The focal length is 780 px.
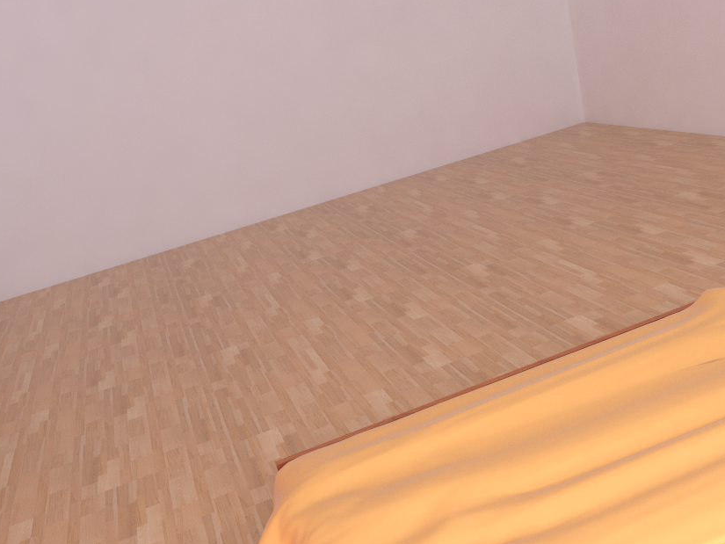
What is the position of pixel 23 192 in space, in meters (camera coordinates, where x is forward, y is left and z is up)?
(4.73, 2.07, 0.48)

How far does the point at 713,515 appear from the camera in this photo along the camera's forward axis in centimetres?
120

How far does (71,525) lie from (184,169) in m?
3.12

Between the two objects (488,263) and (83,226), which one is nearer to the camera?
(488,263)

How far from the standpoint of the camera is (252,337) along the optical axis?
3.28 m

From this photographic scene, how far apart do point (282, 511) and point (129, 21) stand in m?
3.95

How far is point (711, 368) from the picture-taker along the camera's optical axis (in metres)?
1.63

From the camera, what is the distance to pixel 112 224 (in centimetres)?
494

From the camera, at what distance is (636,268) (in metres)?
3.04

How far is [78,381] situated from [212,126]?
223 centimetres

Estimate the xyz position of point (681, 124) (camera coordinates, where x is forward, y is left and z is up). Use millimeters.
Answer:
(4877, -1992, 923)

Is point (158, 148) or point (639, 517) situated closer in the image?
point (639, 517)

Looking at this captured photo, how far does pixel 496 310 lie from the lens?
2965 mm

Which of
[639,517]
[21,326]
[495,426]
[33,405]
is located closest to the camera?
[639,517]

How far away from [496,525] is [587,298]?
5.67ft

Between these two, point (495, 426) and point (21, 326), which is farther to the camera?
point (21, 326)

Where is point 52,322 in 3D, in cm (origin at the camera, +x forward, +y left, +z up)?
(416, 166, -27)

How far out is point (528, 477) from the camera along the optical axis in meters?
1.40

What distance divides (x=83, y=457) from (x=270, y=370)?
715 millimetres

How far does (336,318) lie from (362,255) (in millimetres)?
803

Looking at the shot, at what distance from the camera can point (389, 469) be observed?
1548 mm

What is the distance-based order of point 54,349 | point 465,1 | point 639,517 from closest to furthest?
point 639,517 < point 54,349 < point 465,1

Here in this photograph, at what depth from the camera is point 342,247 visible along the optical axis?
4.23m
